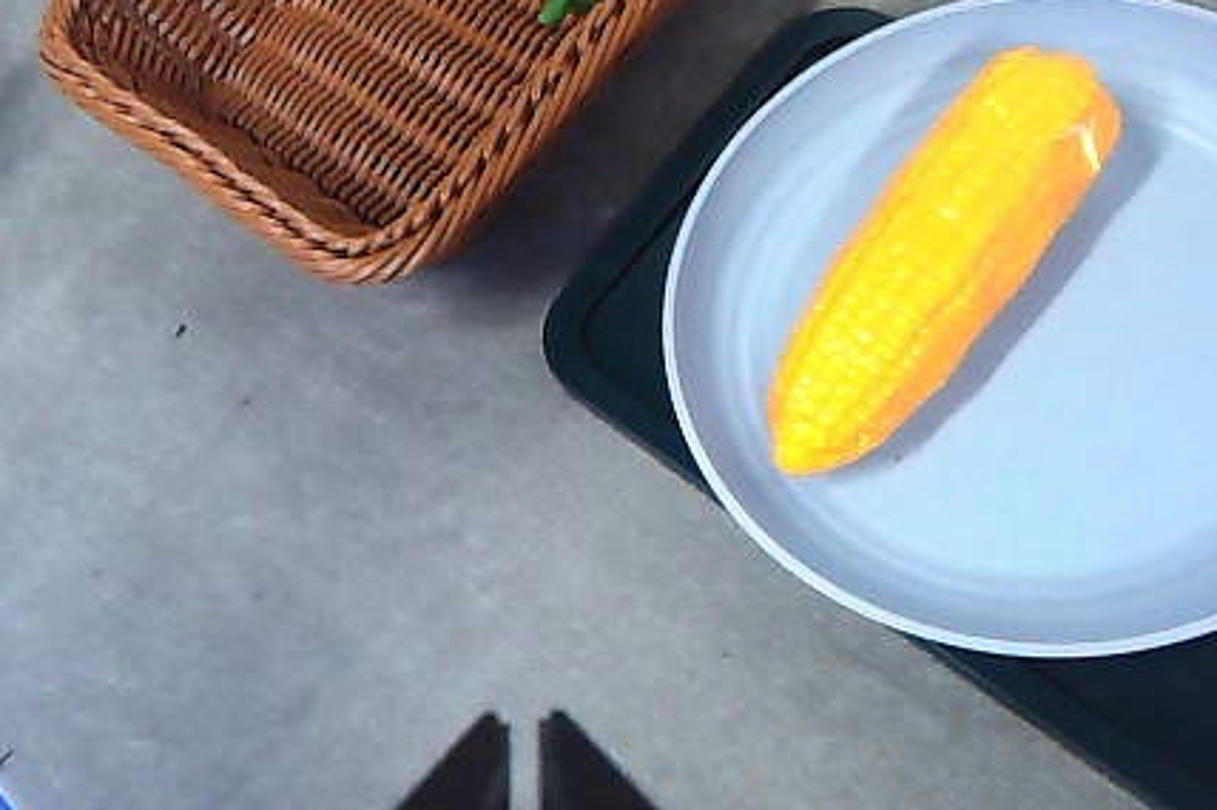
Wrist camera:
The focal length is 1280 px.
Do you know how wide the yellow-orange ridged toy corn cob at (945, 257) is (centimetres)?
4.2 cm
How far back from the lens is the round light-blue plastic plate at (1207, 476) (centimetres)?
33.6 cm
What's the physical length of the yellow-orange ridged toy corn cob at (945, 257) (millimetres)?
135 mm
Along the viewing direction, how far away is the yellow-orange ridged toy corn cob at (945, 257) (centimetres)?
33.7 cm
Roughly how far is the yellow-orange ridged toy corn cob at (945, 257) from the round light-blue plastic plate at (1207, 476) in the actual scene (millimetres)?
89 mm
